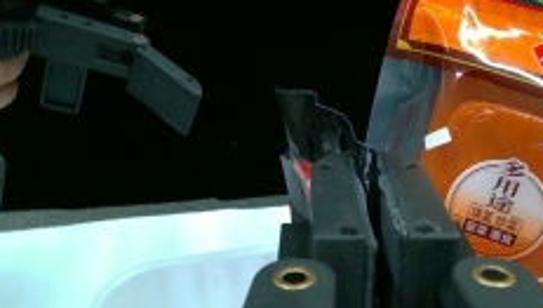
I need to know if the spot at (405, 10) is closer than 9.1 centimetres to the camera. Return a boolean.
Answer: false
At what distance from the camera does the spot at (438, 5) appear (cm)?
Answer: 17.6 centimetres
Distance of the spot at (269, 285) from the lens (cm)?
Answer: 6.8 centimetres
camera distance: the spot at (189, 252) less than the spot at (523, 24)? Return a boolean.
Answer: false
Give me the depth of the spot at (327, 179). Give it in cm.
Answer: 9.7 centimetres
Tell me if the spot at (431, 71) is nearer to the camera than 30 centimetres. Return a boolean.
Answer: true
How much is the distance from the spot at (523, 24) to the spot at (269, 285) (cm)?
Answer: 13.8 centimetres
